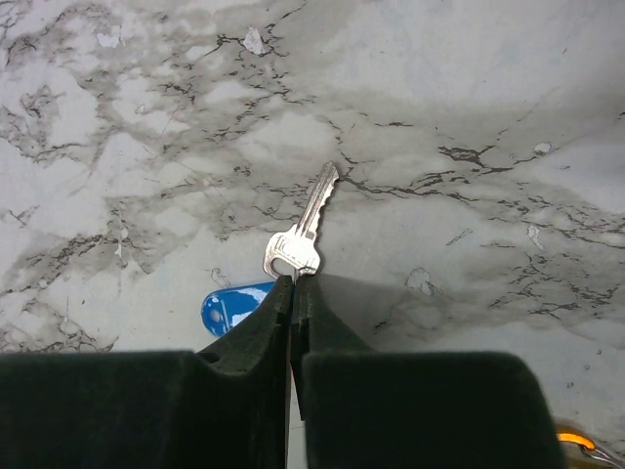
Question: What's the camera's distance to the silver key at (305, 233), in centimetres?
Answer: 15.5 cm.

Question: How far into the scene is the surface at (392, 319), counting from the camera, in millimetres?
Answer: 144 mm.

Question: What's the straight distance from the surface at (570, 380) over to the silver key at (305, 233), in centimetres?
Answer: 10.4 cm.

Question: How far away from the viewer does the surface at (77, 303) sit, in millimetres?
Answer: 202 mm.

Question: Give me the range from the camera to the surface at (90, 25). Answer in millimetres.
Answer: 199 mm.

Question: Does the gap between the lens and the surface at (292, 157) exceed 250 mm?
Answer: Nope.

